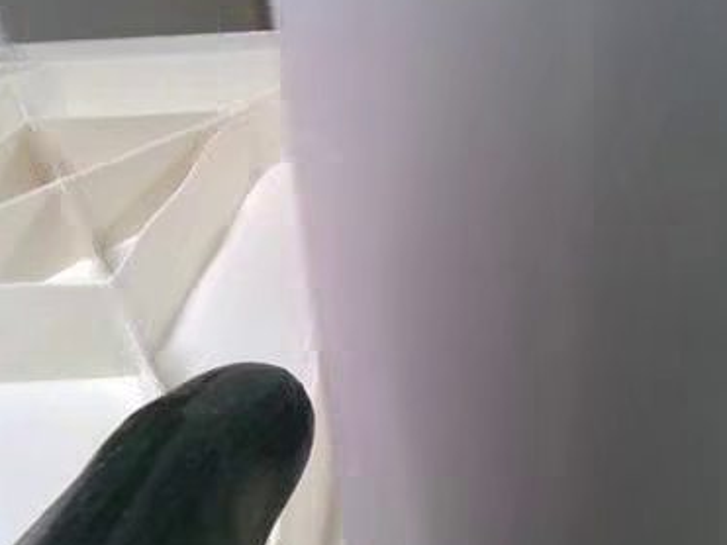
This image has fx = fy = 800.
- Where along the depth axis is the surface at [96, 398], counting from the camera? Answer in a sentence.
- The depth is 8.4 in.
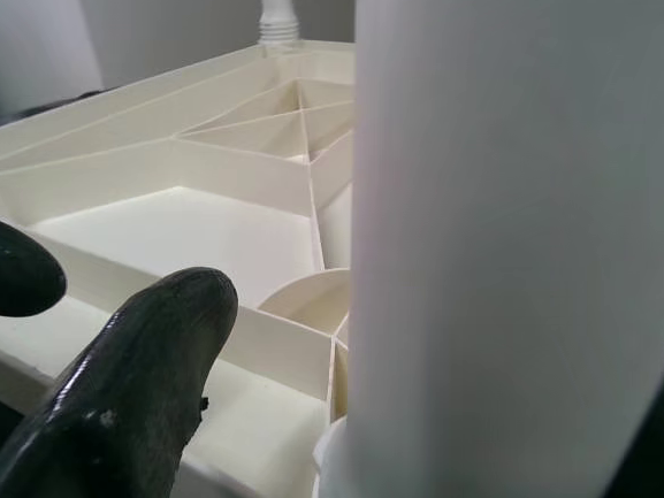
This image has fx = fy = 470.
- Where along the depth axis is the surface at [257, 125], counting from the camera? Answer in a sentence.
- The depth is 11.9 in.
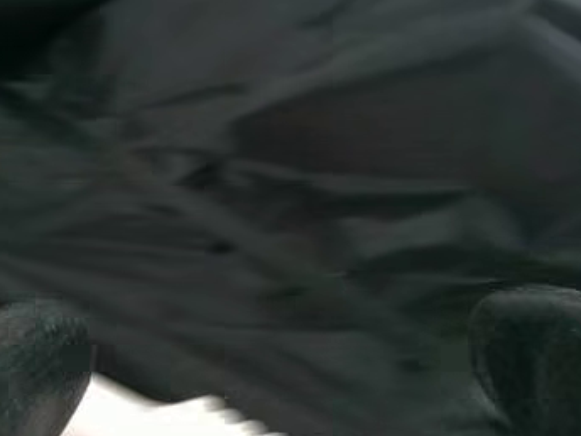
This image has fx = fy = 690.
- Where along the depth axis is the surface at [92, 178], counting from the camera? Answer in a sentence.
- The depth is 10.4 in.
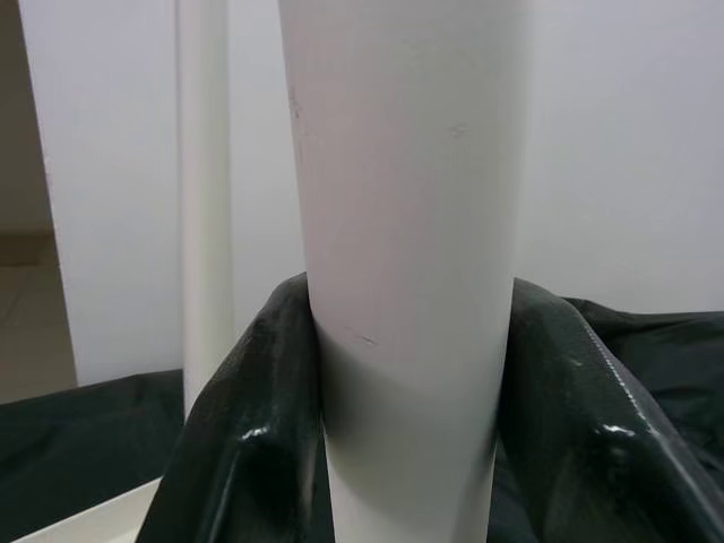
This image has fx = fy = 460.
- Where along the depth axis is the loose white leg at [407, 226], counting from the camera? Answer in a sentence.
- The depth is 2.4 in.
